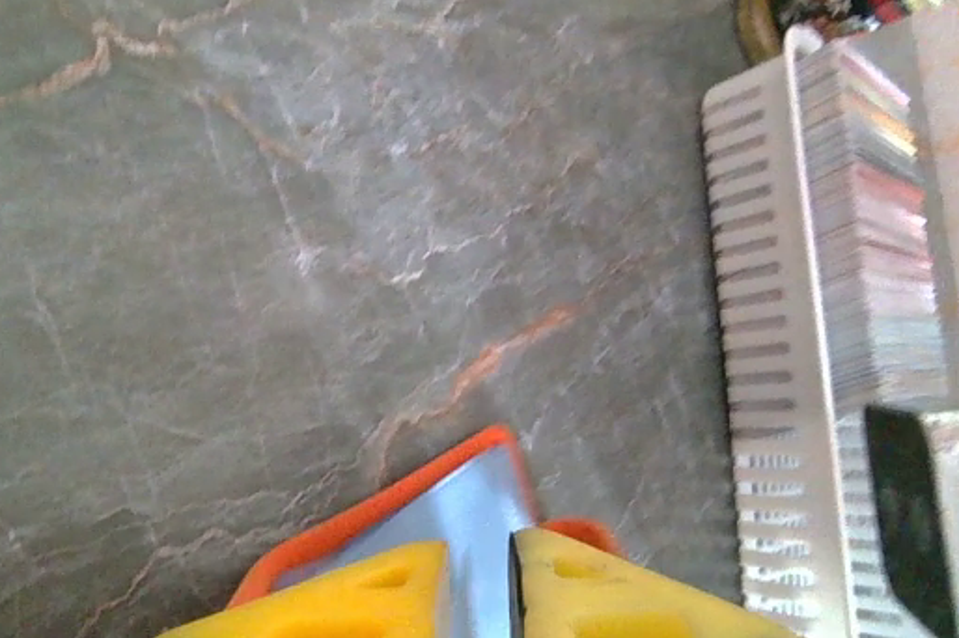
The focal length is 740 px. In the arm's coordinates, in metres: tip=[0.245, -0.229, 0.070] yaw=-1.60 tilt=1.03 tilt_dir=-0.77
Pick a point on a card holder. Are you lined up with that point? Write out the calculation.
Card holder: pixel (372, 512)
Where the gripper would land if lowered vertically: (239, 544)
Error right in the picture ≈ 0.029 m
Error up in the picture ≈ 0.005 m
Picture right, in the arm's axes = (cos(yaw), sin(yaw)) = (cos(-1.60), sin(-1.60)) = (-0.029, -1.000)
Picture up, in the arm's axes = (-sin(yaw), cos(yaw)) = (1.000, -0.029)
Move = error right * picture right + error up * picture up = 0.029 * (-0.029, -1.000) + 0.005 * (1.000, -0.029) = (0.004, -0.029) m
New position = tip + move = (0.245, -0.229) + (0.004, -0.029) = (0.249, -0.258) m
Length of the move = sqrt(0.004^2 + (-0.029)^2) = 0.029 m
Lined up (within 0.02 m)? 0.029 >= 0.02, so no
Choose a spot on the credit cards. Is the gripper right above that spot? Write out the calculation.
Credit cards: pixel (872, 208)
Where the gripper would land if lowered vertically: (239, 544)
Error right in the picture ≈ 0.201 m
Error up in the picture ≈ 0.101 m
Picture right, in the arm's axes = (cos(yaw), sin(yaw)) = (cos(-1.60), sin(-1.60)) = (-0.029, -1.000)
Picture up, in the arm's axes = (-sin(yaw), cos(yaw)) = (1.000, -0.029)
Move = error right * picture right + error up * picture up = 0.201 * (-0.029, -1.000) + 0.101 * (1.000, -0.029) = (0.095, -0.204) m
New position = tip + move = (0.245, -0.229) + (0.095, -0.204) = (0.340, -0.433) m
Length of the move = sqrt(0.095^2 + (-0.204)^2) = 0.225 m
Lined up (within 0.02 m)? 0.225 >= 0.02, so no
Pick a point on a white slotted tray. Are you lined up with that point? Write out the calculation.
White slotted tray: pixel (760, 280)
Where the gripper would land if lowered vertically: (239, 544)
Error right in the picture ≈ 0.185 m
Error up in the picture ≈ 0.078 m
Picture right, in the arm's axes = (cos(yaw), sin(yaw)) = (cos(-1.60), sin(-1.60)) = (-0.029, -1.000)
Picture up, in the arm's axes = (-sin(yaw), cos(yaw)) = (1.000, -0.029)
Move = error right * picture right + error up * picture up = 0.185 * (-0.029, -1.000) + 0.078 * (1.000, -0.029) = (0.073, -0.187) m
New position = tip + move = (0.245, -0.229) + (0.073, -0.187) = (0.318, -0.416) m
Length of the move = sqrt(0.073^2 + (-0.187)^2) = 0.201 m
Lined up (within 0.02 m)? 0.201 >= 0.02, so no
